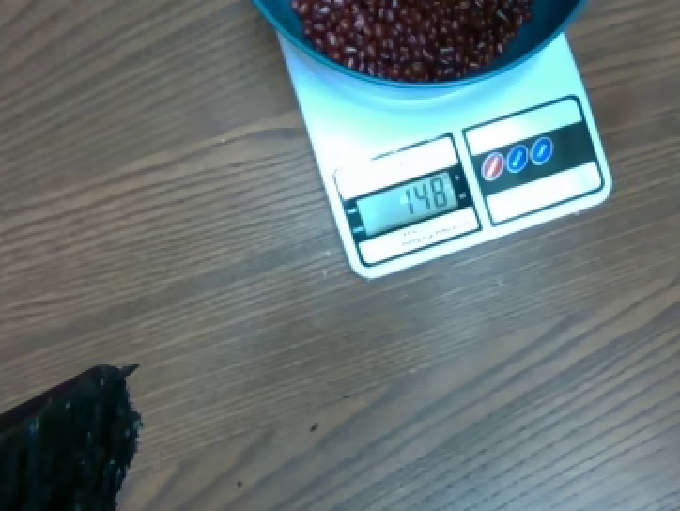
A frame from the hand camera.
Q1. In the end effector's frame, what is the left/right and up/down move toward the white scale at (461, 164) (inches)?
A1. Right: 0.6 inches, then down: 2.5 inches.

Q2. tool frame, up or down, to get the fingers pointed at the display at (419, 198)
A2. Down.

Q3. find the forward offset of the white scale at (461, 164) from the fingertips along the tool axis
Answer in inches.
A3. 9.3 inches.

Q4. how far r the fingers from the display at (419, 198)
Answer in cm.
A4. 24.0 centimetres.

